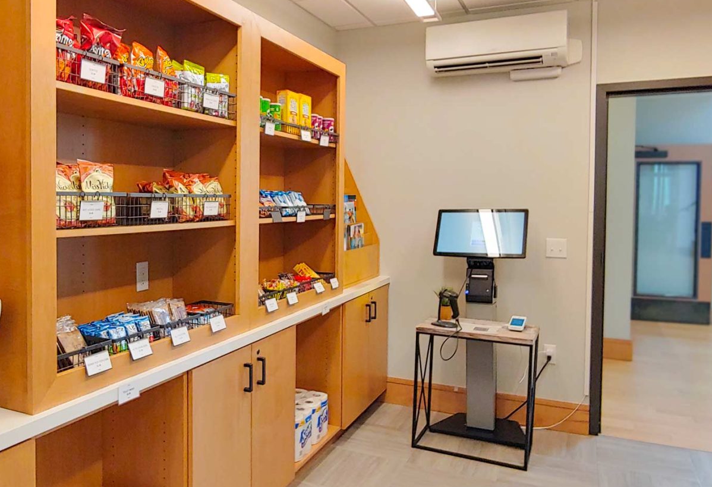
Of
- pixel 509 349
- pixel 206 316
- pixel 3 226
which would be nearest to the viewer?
pixel 3 226

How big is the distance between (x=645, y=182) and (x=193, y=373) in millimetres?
7331

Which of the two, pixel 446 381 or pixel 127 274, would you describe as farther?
pixel 446 381

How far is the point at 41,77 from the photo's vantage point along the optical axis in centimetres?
148

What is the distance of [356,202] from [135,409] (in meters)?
2.33

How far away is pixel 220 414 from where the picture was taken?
2.25m

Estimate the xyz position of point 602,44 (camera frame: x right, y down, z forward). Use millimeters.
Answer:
(1587, -1288, 3658)

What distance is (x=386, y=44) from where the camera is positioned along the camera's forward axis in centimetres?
420

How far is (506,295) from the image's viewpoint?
13.1 feet

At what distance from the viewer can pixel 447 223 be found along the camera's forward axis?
3825mm

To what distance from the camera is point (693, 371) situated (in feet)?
17.7

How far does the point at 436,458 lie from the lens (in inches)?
135

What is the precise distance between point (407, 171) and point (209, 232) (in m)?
2.07

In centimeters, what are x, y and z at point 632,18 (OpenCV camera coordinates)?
(174, -143, 359)

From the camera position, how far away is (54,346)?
62.2 inches

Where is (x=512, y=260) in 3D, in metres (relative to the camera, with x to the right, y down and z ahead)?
(1.08, 0.11, 3.98)

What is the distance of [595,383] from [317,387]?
184cm

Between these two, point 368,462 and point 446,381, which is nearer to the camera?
point 368,462

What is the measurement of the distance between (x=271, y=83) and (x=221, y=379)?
186 centimetres

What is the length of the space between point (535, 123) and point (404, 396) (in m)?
2.19

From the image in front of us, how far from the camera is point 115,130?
7.33 feet

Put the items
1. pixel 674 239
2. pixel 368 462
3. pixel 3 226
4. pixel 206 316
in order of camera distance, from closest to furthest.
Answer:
pixel 3 226
pixel 206 316
pixel 368 462
pixel 674 239

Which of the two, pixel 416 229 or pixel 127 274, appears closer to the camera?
pixel 127 274
